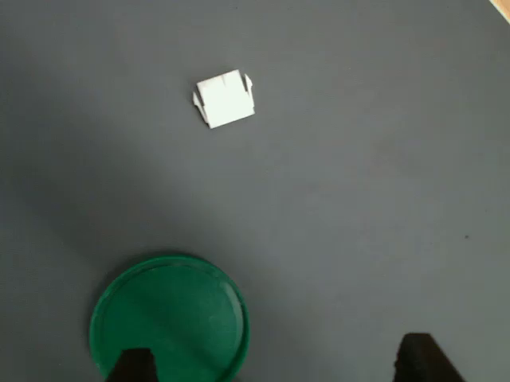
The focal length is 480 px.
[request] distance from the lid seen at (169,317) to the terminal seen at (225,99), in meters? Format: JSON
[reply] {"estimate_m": 0.126}
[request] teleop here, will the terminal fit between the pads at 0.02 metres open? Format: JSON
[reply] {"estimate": false}
